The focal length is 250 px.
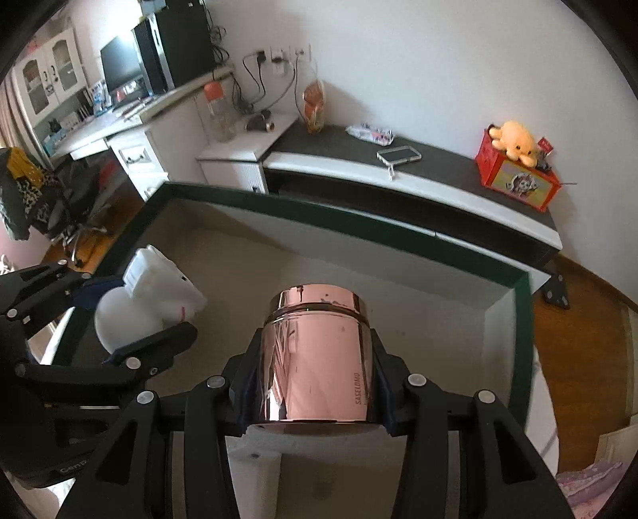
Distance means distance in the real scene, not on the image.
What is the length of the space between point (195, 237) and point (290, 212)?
9.9 cm

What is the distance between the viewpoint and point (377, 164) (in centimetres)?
74.9

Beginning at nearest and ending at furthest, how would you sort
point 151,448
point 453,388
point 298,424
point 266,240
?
point 151,448 < point 298,424 < point 453,388 < point 266,240

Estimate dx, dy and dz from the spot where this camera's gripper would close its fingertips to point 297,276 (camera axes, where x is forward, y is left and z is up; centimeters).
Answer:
(4.4, 1.3, 3.4)

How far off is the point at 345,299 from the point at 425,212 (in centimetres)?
75.9

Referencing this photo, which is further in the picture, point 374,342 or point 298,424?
point 374,342

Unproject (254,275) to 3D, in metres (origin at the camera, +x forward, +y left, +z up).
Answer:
(0.175, 0.043, -0.002)

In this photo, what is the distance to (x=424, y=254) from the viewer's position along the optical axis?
13.5 cm

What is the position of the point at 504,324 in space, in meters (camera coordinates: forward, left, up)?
(0.116, -0.117, -0.031)

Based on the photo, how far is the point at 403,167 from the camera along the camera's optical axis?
0.738 m

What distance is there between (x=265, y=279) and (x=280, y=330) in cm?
9.1

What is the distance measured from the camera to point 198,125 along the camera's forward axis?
757 mm

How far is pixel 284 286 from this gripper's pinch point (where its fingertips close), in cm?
5.4

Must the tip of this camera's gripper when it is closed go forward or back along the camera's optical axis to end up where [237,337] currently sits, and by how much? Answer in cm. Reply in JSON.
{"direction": "forward", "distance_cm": 2.2}

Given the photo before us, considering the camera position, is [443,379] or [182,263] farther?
[182,263]

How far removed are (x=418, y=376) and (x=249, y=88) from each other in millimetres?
1192

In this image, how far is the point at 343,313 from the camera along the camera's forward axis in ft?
0.288

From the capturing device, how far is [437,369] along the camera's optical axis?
132 mm

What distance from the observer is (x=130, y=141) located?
0.587m

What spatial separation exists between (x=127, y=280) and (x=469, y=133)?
1103 millimetres

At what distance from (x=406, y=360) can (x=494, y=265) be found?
7.9 cm

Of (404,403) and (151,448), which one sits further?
(404,403)

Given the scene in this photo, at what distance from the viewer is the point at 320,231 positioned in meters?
0.154

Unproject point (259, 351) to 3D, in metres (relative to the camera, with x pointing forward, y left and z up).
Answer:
(0.090, 0.021, -0.030)

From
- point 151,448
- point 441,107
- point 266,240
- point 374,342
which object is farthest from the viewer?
point 441,107

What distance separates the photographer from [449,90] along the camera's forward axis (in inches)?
24.05

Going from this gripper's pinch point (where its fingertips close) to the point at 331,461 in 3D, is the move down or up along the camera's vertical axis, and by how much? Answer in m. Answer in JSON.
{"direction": "down", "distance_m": 0.069}
